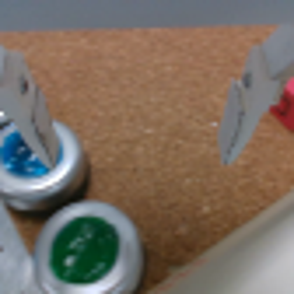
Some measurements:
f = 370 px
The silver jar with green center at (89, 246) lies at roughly 21.9 cm from the camera.
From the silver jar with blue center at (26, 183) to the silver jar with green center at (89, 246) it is 6.4 cm.
